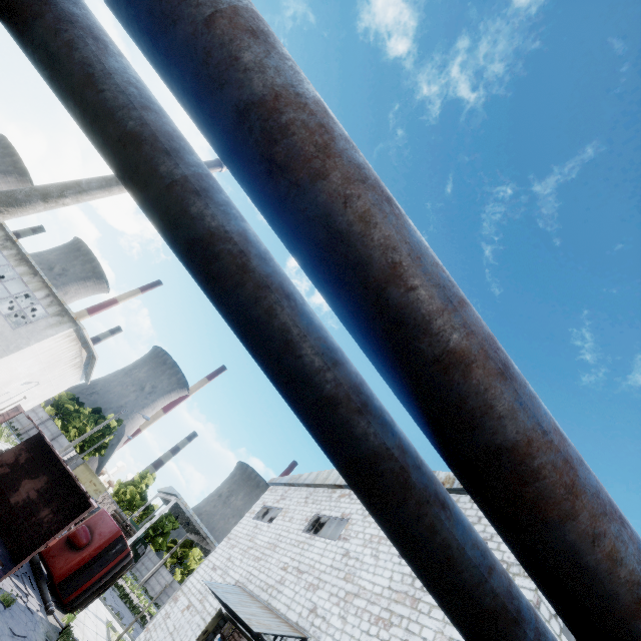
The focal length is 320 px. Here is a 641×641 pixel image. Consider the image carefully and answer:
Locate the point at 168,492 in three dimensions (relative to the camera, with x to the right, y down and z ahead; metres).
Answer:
(-17.86, 20.21, 37.72)

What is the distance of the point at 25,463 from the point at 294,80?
2168 centimetres

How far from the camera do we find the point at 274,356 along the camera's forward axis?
220 centimetres

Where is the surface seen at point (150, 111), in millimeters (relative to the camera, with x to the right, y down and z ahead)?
(-1178, -1449, 2225)

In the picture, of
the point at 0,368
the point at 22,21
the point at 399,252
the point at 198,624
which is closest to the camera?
the point at 399,252

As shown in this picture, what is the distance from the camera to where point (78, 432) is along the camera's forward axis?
4794 cm

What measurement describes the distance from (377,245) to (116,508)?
42.3 meters

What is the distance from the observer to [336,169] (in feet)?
4.57

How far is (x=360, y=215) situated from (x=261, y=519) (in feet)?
81.5

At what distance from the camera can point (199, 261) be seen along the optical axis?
2.19 metres

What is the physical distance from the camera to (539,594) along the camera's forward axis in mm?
7281

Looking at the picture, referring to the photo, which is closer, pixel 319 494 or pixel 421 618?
pixel 421 618

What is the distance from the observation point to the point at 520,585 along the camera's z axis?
296 inches

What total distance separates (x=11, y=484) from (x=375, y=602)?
16906 millimetres

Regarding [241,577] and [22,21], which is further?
[241,577]

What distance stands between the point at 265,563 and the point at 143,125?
18076 millimetres

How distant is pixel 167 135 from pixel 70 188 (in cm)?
411

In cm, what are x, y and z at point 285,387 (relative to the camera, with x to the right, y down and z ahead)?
(-24, 47, 225)

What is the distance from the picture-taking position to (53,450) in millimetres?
15008

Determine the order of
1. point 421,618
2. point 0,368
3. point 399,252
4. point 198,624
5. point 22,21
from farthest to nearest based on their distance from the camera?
point 0,368 → point 198,624 → point 421,618 → point 22,21 → point 399,252

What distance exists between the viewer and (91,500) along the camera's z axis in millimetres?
13656

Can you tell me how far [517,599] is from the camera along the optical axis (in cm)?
235

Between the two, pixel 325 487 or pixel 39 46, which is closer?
pixel 39 46
